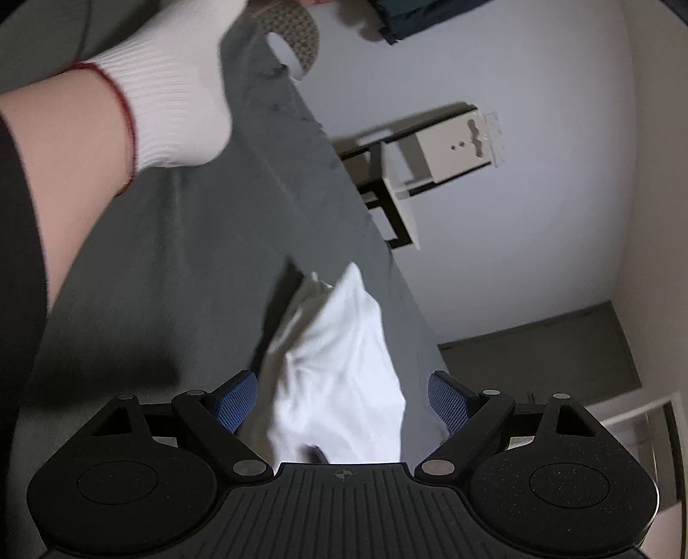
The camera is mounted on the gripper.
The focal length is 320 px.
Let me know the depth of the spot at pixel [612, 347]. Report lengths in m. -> Close to 2.146 metres.
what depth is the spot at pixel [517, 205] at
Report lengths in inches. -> Approximately 67.6 inches.
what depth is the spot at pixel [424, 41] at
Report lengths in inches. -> Close to 41.2 inches.
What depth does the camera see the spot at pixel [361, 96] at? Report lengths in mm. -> The depth is 1300 millimetres.
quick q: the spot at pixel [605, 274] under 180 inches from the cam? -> yes
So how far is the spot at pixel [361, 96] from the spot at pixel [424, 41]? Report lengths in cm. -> My estimate is 41.4 centimetres.
